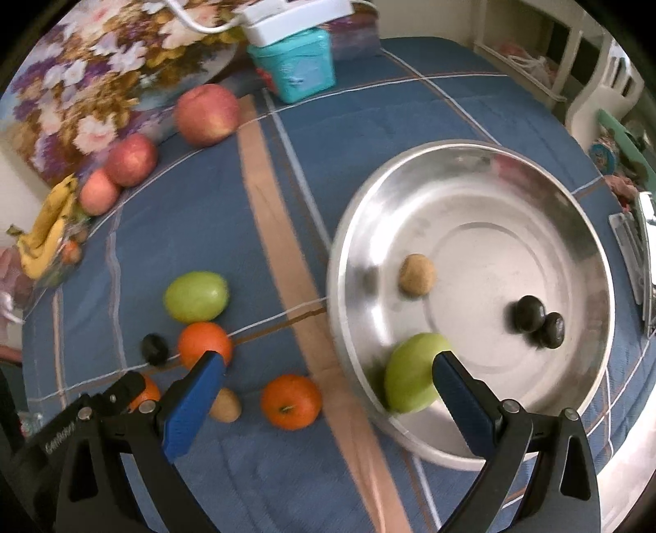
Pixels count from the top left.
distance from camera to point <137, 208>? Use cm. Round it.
24 cm
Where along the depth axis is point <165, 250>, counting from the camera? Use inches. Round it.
8 in
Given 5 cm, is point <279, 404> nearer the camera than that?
no
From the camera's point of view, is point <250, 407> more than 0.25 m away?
no
